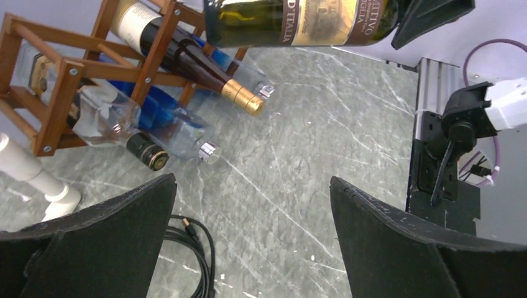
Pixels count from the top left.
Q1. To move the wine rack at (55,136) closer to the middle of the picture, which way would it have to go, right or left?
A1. right

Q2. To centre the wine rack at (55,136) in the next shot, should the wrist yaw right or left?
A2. left

